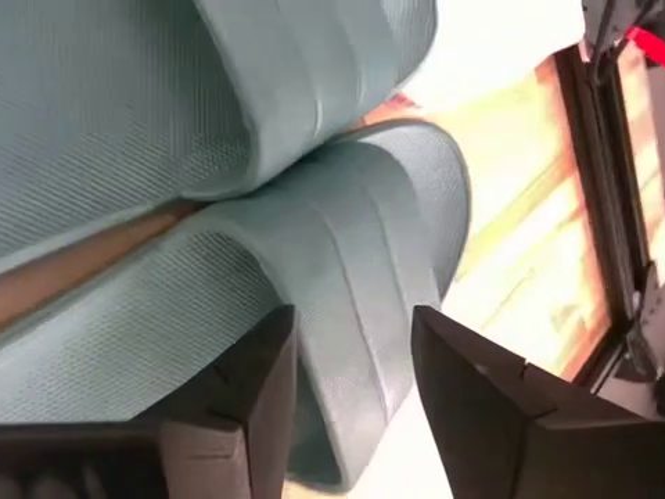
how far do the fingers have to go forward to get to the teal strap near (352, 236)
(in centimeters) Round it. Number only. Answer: 3
